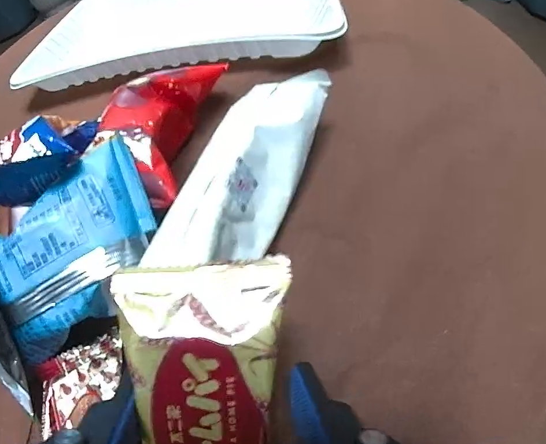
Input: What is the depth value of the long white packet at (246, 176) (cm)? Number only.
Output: 14.5
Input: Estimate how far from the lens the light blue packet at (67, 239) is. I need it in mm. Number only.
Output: 124
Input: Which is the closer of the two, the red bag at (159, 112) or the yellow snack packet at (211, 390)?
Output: yellow snack packet
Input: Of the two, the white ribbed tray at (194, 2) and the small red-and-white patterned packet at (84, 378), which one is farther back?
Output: white ribbed tray
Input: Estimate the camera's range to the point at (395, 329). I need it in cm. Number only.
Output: 13.4
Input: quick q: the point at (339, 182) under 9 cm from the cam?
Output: no
